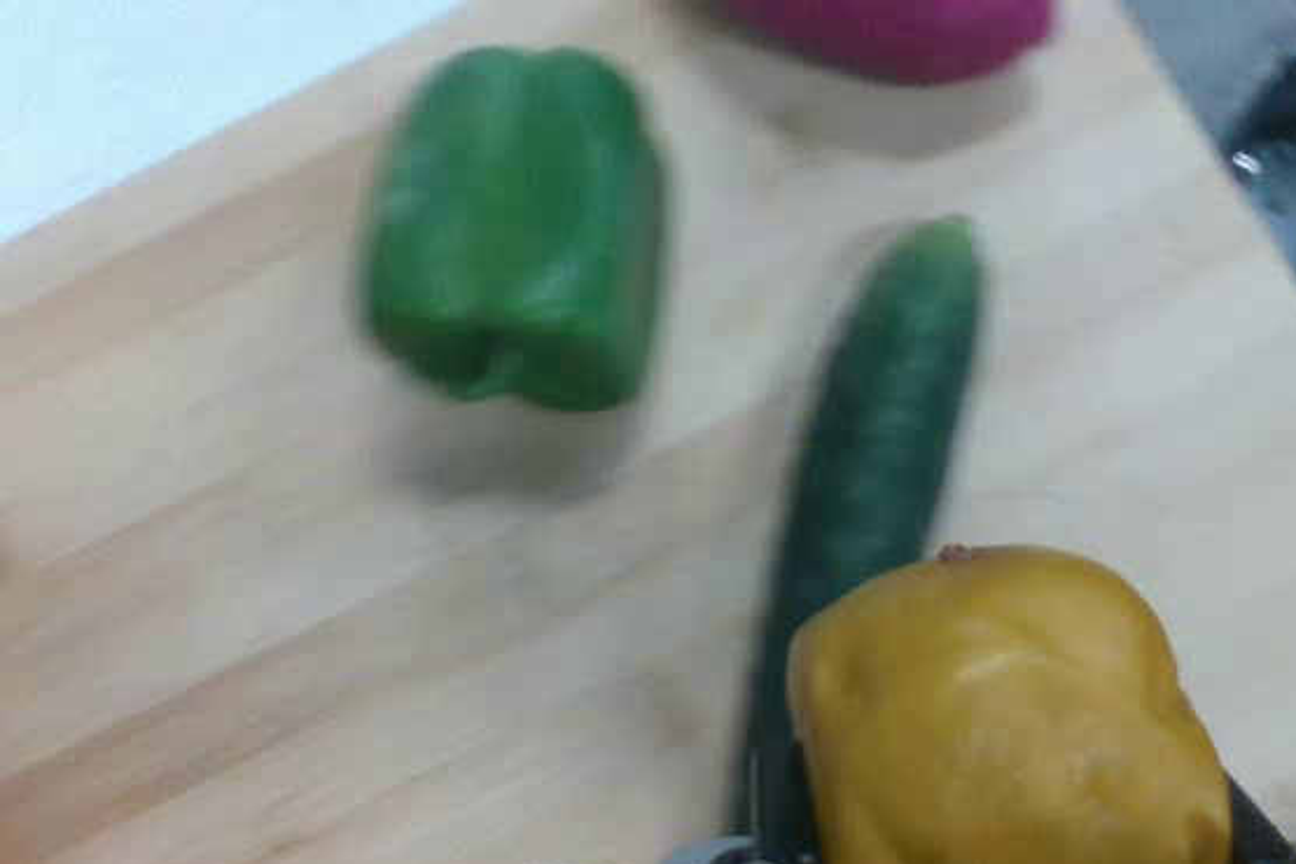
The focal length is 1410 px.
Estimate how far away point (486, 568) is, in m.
0.367
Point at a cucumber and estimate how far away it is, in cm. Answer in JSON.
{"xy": [869, 479], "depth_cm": 32.1}
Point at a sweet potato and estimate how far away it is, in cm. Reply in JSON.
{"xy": [888, 36], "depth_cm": 36.3}
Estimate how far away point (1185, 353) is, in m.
0.367
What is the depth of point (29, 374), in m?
0.380
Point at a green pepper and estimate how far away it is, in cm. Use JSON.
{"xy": [519, 227], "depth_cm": 31.9}
